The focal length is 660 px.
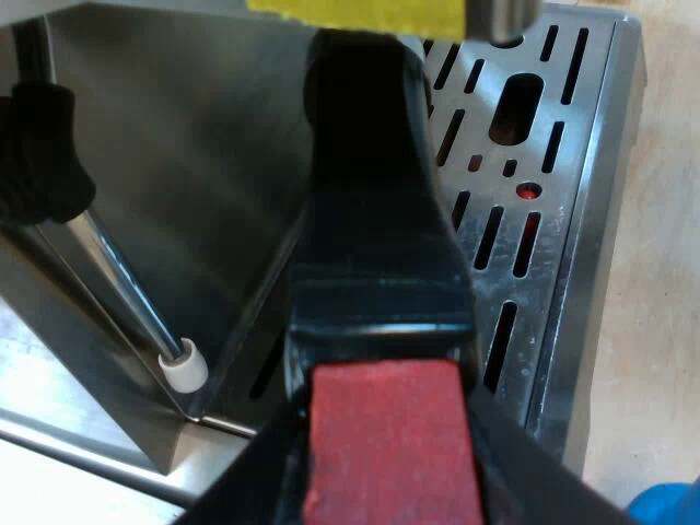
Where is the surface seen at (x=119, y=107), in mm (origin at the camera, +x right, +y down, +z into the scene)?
(-59, -43, 166)

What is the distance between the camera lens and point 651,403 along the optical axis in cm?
27.7

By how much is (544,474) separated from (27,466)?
207 mm

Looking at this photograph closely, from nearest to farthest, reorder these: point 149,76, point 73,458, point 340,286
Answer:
point 340,286
point 149,76
point 73,458

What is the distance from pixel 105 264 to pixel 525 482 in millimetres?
124

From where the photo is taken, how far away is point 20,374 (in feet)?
0.650

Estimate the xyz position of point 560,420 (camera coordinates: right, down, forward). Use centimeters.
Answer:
(6.7, 4.7, 22.2)

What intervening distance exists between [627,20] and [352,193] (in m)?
0.310

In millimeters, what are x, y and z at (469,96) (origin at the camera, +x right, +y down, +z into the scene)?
(55, -90, 331)

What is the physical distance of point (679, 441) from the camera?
0.872 ft

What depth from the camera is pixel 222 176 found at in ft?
0.724

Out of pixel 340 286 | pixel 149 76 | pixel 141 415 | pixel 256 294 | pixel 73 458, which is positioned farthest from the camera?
pixel 256 294

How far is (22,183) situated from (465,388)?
0.099 m

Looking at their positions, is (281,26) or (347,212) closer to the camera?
(347,212)

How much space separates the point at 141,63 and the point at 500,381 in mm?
150

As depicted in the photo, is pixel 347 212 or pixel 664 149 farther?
pixel 664 149

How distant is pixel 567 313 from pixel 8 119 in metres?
0.191

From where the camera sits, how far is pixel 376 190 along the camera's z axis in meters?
0.106

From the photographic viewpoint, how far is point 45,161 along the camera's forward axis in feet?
0.456

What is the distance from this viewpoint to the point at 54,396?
0.666 feet

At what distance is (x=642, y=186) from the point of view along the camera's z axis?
1.165 ft

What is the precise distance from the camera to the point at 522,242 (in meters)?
0.269
